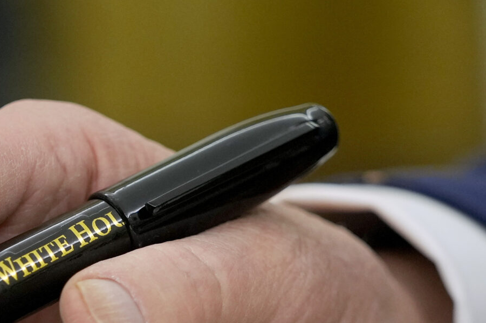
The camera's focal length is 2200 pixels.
Say how far the pen cap at (225, 173) is from the black marker pen at (28, 276). In mm, please.
Answer:
Looks like 47 millimeters.
distance from camera to the pen cap in mm?
Answer:
Somewhere near 423 millimeters.
